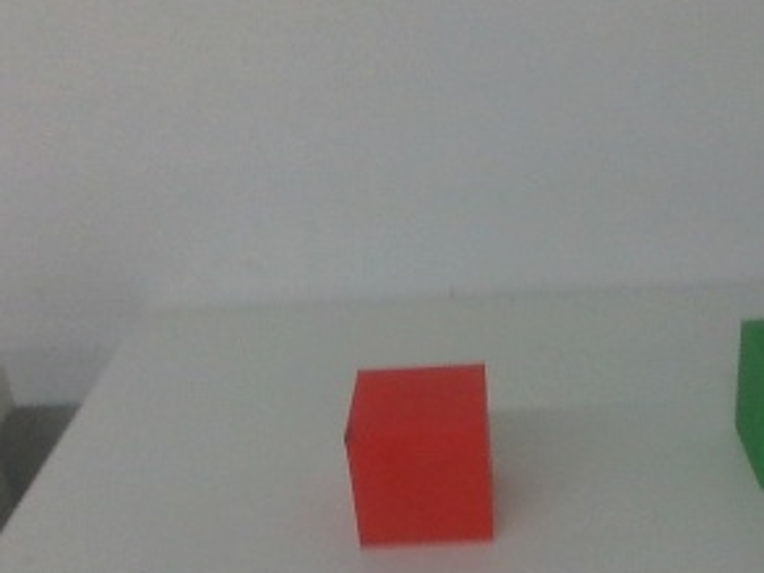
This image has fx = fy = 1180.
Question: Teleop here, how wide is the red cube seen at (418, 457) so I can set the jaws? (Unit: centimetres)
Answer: Maybe 5.2 cm.

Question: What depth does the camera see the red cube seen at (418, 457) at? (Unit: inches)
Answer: I'd say 16.7 in.

